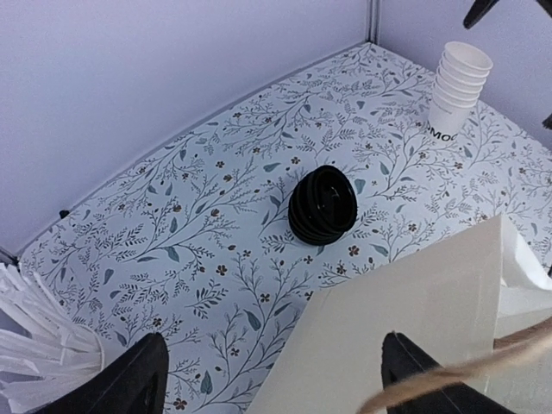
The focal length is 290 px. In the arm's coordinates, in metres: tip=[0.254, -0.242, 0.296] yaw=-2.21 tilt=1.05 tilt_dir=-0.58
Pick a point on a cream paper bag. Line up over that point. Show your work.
Cream paper bag: pixel (437, 297)
Going straight down, the gripper lands at: (295, 370)
Error right in the image ≈ 0.104 m
Error up in the image ≈ 0.035 m
Image right, in the arm's axes = (cos(yaw), sin(yaw)) = (cos(-2.21), sin(-2.21)) = (-0.597, -0.803)
Image up, in the arm's axes = (-sin(yaw), cos(yaw)) = (0.803, -0.597)
Move = error right × image right + error up × image up = 0.104 × (-0.597, -0.803) + 0.035 × (0.803, -0.597) = (-0.034, -0.104) m
Target = tip + move = (0.254, -0.242) + (-0.034, -0.104) = (0.220, -0.346) m
Length of the move = √((-0.034)² + (-0.104)²) = 0.109 m
Lined up before the move (within 0.02 m)? 0.109 ≥ 0.02, so no
